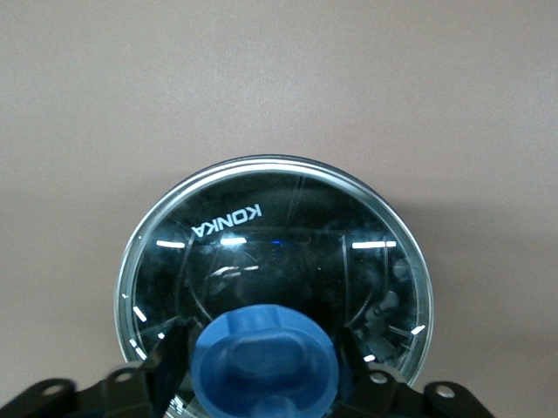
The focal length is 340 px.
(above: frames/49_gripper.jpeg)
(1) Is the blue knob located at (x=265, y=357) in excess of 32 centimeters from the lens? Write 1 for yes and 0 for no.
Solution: 0
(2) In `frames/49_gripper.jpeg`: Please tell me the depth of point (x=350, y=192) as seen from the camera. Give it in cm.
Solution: 17.4 centimeters.
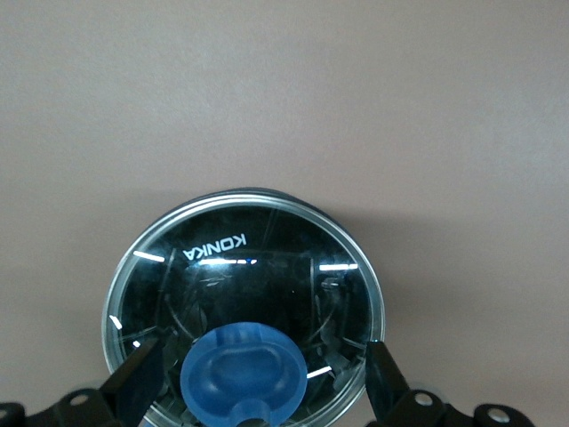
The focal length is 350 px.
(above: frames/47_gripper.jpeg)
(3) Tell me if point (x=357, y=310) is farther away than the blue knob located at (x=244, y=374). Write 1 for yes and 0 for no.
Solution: 1
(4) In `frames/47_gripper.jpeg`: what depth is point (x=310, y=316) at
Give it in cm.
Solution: 22.2 centimeters.
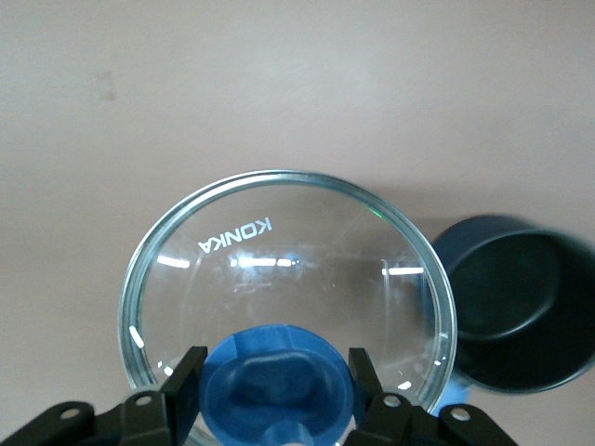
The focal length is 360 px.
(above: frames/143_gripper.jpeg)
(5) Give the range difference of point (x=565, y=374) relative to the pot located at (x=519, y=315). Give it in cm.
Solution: -6.2 centimeters.
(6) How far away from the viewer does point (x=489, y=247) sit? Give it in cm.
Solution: 38.8 centimeters.
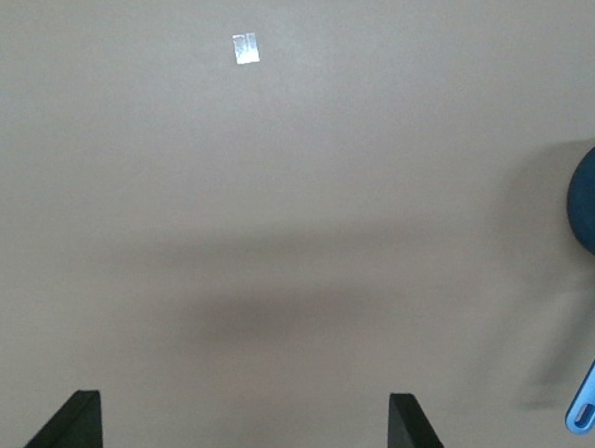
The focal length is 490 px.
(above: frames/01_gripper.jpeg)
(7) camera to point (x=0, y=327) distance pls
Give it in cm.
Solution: 57.3 centimeters.
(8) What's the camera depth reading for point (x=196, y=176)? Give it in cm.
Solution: 54.9 centimeters.
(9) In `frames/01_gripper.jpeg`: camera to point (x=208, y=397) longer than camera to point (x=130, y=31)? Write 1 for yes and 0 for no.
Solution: 1
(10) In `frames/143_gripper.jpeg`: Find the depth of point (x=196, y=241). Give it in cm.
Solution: 18.4 centimeters.
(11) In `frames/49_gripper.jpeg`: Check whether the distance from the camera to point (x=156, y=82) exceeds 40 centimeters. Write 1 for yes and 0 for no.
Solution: 0
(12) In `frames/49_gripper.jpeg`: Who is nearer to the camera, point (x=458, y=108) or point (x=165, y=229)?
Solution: Point (x=165, y=229).
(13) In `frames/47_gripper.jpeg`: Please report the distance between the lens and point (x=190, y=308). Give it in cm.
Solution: 21.6 centimeters.
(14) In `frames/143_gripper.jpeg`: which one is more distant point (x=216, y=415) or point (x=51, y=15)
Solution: Point (x=51, y=15).
